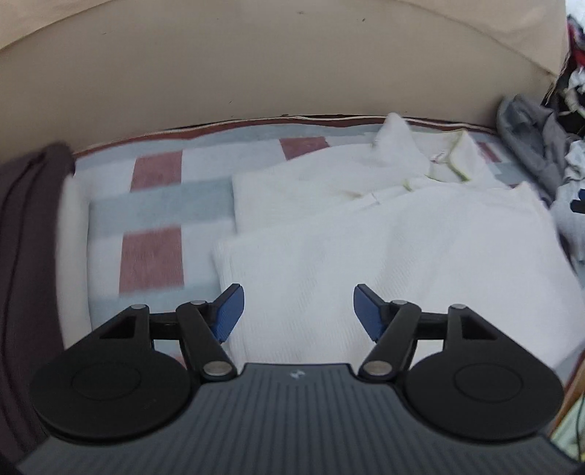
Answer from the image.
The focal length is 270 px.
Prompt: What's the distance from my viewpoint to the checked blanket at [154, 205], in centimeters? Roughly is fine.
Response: roughly 28 cm

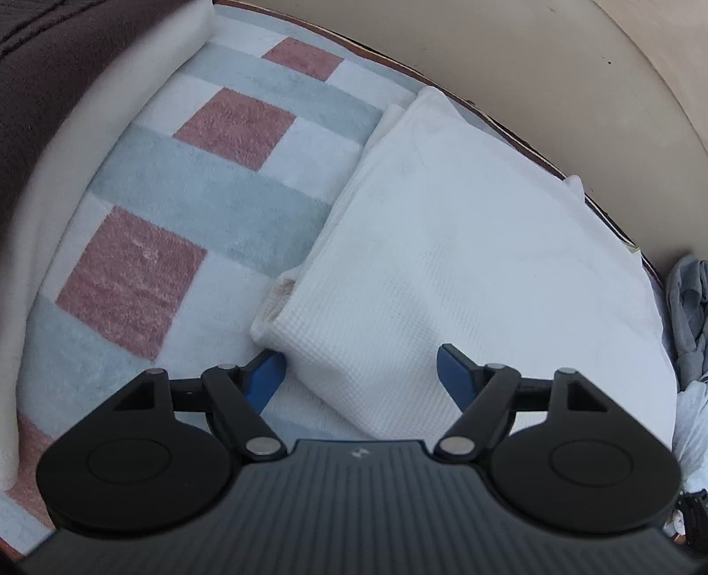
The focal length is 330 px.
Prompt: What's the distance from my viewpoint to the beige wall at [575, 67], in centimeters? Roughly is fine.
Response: roughly 27 cm

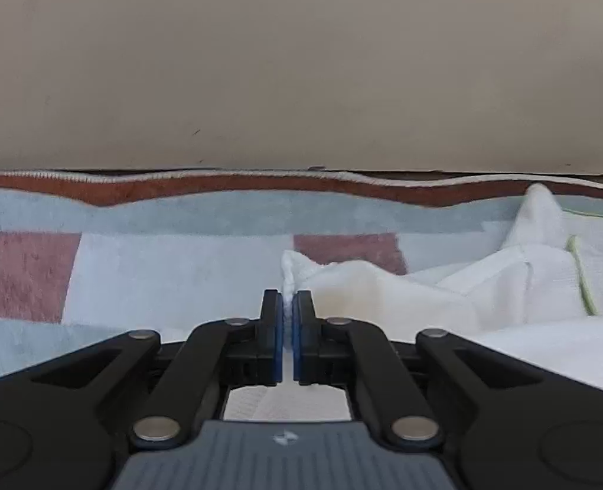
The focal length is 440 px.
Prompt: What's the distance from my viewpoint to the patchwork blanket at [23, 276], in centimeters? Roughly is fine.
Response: roughly 22 cm

